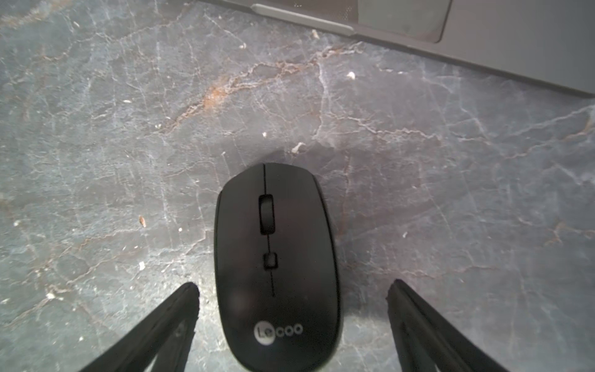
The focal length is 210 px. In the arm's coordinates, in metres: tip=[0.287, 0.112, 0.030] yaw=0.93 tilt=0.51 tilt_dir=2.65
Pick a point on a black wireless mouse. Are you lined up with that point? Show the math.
Black wireless mouse: pixel (275, 264)
Spot straight below the gripper: (293, 299)
Offset right in the image ≈ -0.008 m
Offset up in the image ≈ 0.017 m
Image right, in the arm's axes = (cos(yaw), sin(yaw)) = (cos(0.93), sin(0.93)) = (0.598, 0.802)
Image up, in the arm's axes = (-sin(yaw), cos(yaw)) = (-0.802, 0.598)
Move = offset right × image right + offset up × image up = -0.008 × (0.598, 0.802) + 0.017 × (-0.802, 0.598) = (-0.018, 0.004) m
Target = tip + move = (0.287, 0.112) + (-0.018, 0.004) = (0.269, 0.116) m
Length of the move = √((-0.018)² + 0.004²) = 0.018 m
Lined up (within 0.02 m)? 0.018 < 0.02, so yes
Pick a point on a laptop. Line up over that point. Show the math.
Laptop: pixel (530, 39)
Spot straight below the gripper: (293, 299)
Offset right in the image ≈ 0.120 m
Offset up in the image ≈ 0.120 m
Image right, in the arm's axes = (cos(yaw), sin(yaw)) = (cos(0.93), sin(0.93)) = (0.598, 0.802)
Image up, in the arm's axes = (-sin(yaw), cos(yaw)) = (-0.802, 0.598)
Move = offset right × image right + offset up × image up = 0.120 × (0.598, 0.802) + 0.120 × (-0.802, 0.598) = (-0.024, 0.168) m
Target = tip + move = (0.287, 0.112) + (-0.024, 0.168) = (0.263, 0.280) m
Length of the move = √((-0.024)² + 0.168²) = 0.170 m
Lined up before the move (within 0.02 m)? 0.170 ≥ 0.02, so no
